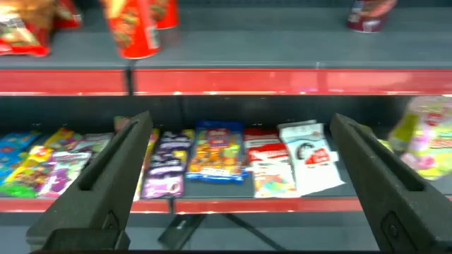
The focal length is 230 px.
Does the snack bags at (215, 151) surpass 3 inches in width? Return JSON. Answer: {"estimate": true}
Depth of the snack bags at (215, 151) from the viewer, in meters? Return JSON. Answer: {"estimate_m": 0.727}
